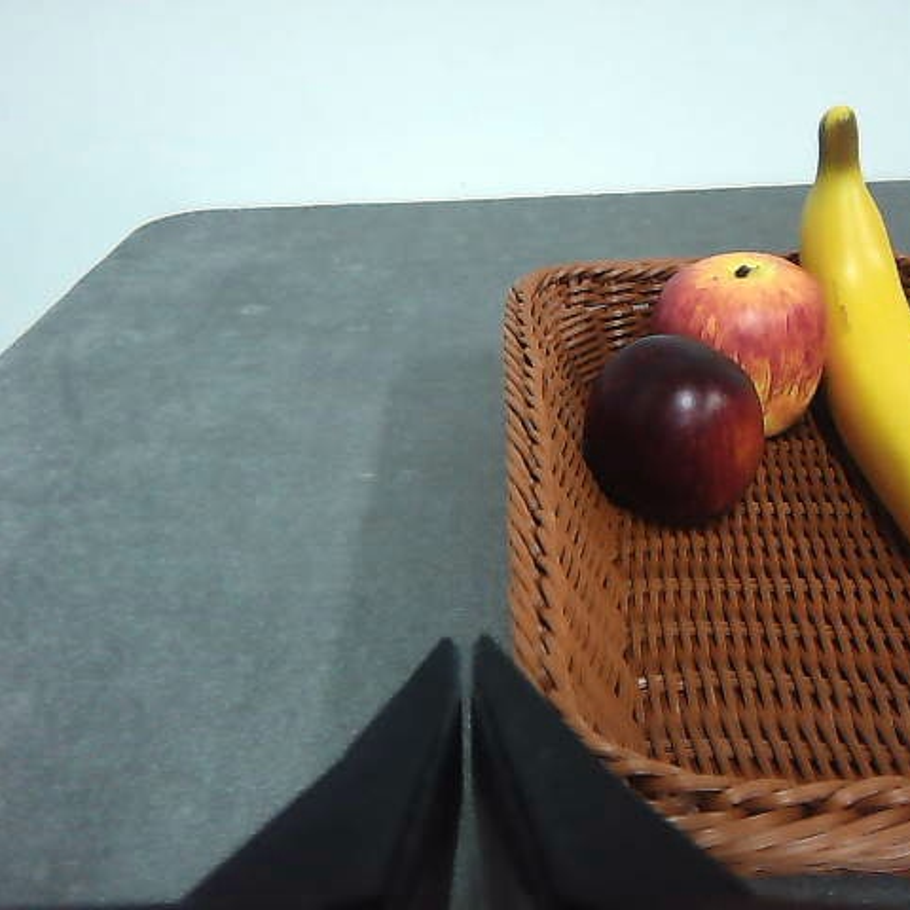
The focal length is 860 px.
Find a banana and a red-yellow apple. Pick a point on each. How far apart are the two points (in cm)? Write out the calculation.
Banana: pixel (901, 378), depth ~ 32.0 cm
Red-yellow apple: pixel (746, 321), depth ~ 32.5 cm
Offset in the image plane ~ 6.0 cm
Depth offset = 32.5 - 32.0 = 0.5 cm
Distance = sqrt(offset in the image plane**2 + depth offset**2) = sqrt(6.0**2 + 0.5**2) = 6.0 cm
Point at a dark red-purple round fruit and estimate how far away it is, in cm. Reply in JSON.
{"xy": [673, 427], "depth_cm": 28.9}
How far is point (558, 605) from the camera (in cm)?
21.2
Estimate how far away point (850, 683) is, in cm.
25.5
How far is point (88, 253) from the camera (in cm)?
72.5
